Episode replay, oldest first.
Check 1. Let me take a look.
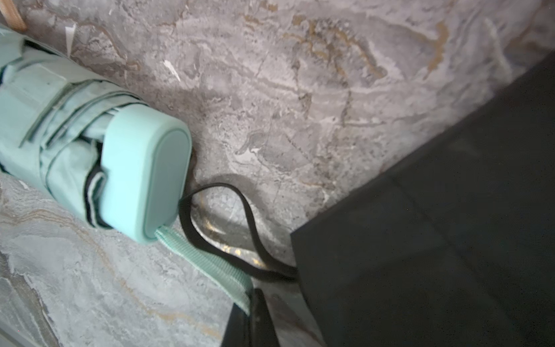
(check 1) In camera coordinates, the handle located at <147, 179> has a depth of 8 cm.
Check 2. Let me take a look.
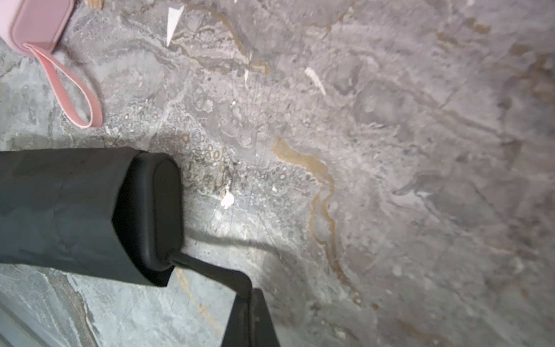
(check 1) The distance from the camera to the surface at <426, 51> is 8 cm.
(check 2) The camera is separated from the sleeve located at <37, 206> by 10 cm.
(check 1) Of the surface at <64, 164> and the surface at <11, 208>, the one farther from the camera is the surface at <11, 208>.
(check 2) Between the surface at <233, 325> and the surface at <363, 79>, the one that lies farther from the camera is the surface at <363, 79>.
